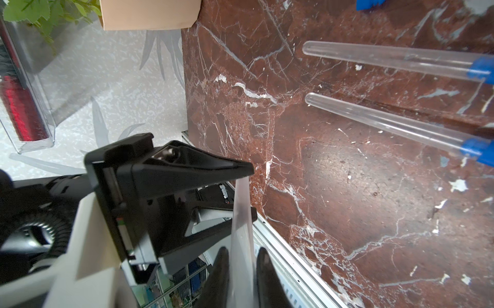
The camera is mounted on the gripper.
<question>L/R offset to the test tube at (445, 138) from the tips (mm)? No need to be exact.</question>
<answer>164 right</answer>
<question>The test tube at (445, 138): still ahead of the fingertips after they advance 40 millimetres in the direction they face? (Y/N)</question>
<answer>Y</answer>
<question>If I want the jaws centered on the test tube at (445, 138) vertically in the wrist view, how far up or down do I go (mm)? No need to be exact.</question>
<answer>37 up</answer>
